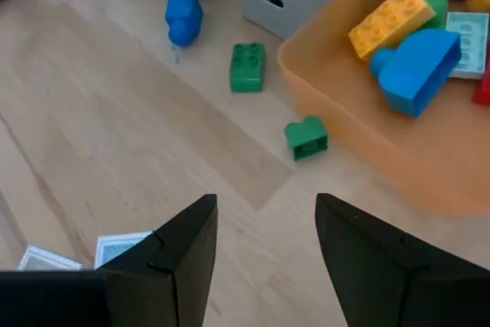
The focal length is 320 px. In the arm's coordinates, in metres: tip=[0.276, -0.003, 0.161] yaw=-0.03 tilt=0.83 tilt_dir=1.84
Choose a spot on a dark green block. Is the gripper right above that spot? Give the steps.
Dark green block: at (306, 133)
Spot straight below the gripper: (310, 256)
Gap right in the image: about 0.007 m
Gap up in the image: about 0.092 m
Image right, in the arm's axes = (cos(yaw), sin(yaw)) = (cos(-0.03), sin(-0.03)) = (1.000, -0.030)
Image up, in the arm's axes = (-sin(yaw), cos(yaw)) = (0.030, 1.000)
Move = gap right * image right + gap up * image up = 0.007 * (1.000, -0.030) + 0.092 * (0.030, 1.000) = (0.010, 0.092) m
New position = tip + move = (0.276, -0.003) + (0.010, 0.092) = (0.286, 0.089) m
Distance to move = sqrt(0.010^2 + 0.092^2) = 0.093 m
Lined up (within 0.02 m)? 0.093 >= 0.02, so no
